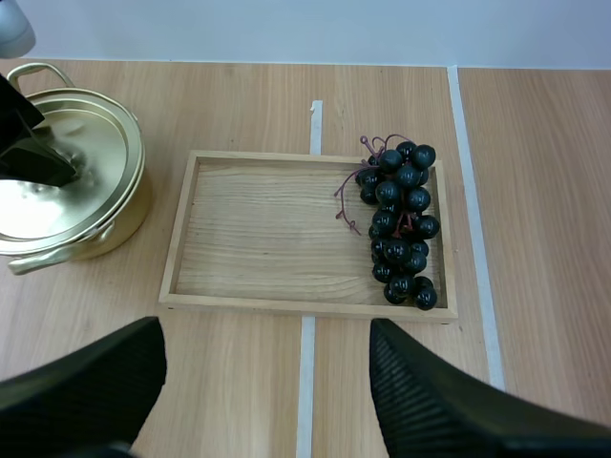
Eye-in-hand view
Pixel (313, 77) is 0 mm above the work surface.
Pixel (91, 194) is 72 mm above the work surface.
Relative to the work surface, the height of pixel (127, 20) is 57 mm.
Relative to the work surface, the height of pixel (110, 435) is 249 mm.
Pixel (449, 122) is 0 mm above the work surface.
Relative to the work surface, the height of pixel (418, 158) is 76 mm.
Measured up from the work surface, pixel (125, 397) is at 245 mm.
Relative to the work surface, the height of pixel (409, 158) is 63 mm.
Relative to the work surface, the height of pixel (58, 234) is 75 mm.
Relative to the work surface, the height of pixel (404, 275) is 46 mm.
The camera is 346 mm above the work surface.
